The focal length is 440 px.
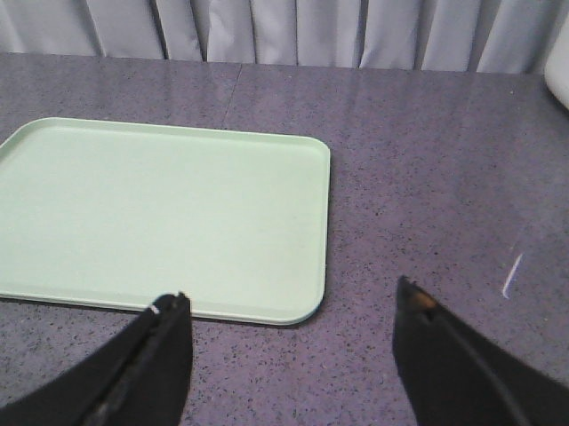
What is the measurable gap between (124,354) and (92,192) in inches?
16.35

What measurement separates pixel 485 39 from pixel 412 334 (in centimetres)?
69.3

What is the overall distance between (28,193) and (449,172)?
0.455 meters

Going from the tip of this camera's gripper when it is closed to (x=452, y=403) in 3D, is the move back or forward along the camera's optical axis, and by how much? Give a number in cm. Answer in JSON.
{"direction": "back", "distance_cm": 3.6}

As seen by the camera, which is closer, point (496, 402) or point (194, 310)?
point (496, 402)

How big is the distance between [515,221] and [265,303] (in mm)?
266

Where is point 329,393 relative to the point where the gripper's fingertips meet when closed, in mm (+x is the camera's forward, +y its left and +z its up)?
(188, -30, -100)

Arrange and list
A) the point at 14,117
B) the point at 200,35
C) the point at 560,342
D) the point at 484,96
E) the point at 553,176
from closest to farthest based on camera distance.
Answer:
1. the point at 560,342
2. the point at 553,176
3. the point at 14,117
4. the point at 484,96
5. the point at 200,35

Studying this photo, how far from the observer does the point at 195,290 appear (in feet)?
1.204

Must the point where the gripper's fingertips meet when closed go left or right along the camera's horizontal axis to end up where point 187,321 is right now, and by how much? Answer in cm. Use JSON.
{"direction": "left", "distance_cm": 2.7}

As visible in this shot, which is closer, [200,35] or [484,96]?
[484,96]

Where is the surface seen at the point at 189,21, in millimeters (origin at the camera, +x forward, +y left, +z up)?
(694, 145, 285)

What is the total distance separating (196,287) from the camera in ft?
1.210

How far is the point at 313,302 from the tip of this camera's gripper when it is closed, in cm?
24.2

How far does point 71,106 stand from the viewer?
0.603 meters

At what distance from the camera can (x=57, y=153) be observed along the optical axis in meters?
0.512

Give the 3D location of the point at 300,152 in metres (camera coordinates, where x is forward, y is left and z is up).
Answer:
(0.522, -0.022, 0.060)

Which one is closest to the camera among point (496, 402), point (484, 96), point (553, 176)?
point (496, 402)

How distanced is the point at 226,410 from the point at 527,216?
34.3 centimetres

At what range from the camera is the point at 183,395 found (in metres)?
0.109

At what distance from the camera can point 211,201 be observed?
17.77 inches

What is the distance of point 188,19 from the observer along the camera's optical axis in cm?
69.1

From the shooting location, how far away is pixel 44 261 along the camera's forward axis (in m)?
0.388

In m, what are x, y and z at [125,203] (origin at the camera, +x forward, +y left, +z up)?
(0.447, 0.158, -0.001)

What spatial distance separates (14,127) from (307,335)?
465mm

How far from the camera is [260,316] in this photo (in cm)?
33.7

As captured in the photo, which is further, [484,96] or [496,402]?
[484,96]
